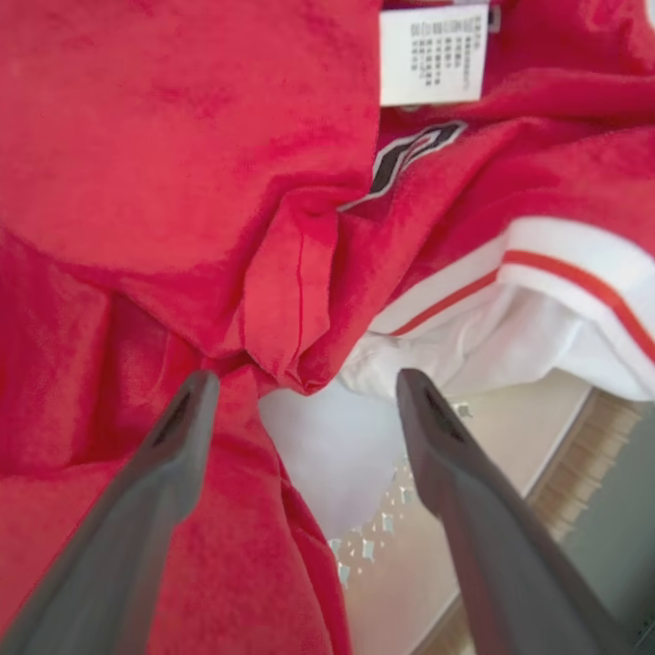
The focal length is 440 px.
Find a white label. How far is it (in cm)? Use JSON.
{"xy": [433, 37], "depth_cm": 13.0}
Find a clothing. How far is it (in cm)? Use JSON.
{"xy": [603, 224], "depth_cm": 9.2}
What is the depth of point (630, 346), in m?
0.094
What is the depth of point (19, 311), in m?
0.140
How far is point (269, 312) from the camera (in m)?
0.135
